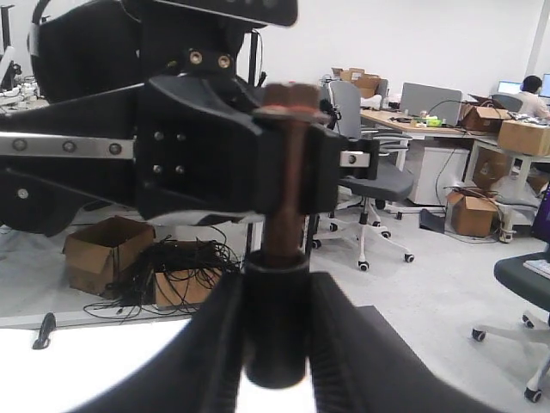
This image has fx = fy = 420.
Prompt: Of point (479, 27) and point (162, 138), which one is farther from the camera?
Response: Point (479, 27).

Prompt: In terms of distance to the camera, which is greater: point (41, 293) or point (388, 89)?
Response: Point (388, 89).

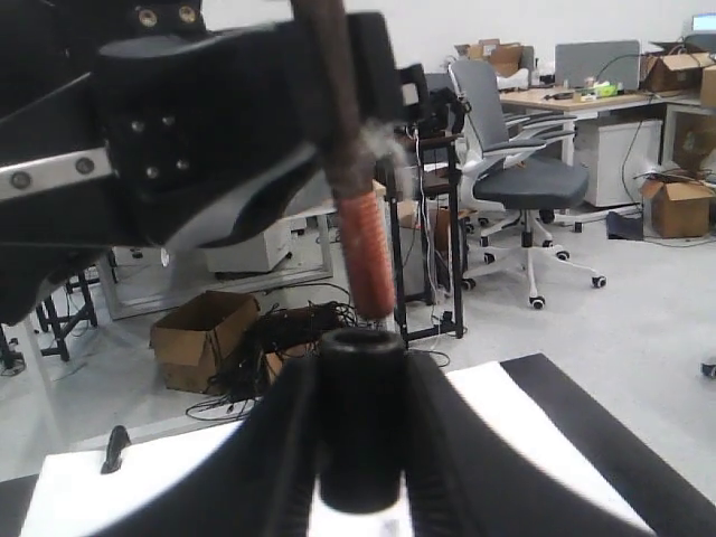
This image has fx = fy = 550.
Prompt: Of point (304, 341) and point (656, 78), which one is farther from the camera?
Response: Point (656, 78).

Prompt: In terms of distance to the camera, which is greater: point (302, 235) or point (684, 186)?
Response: Point (302, 235).

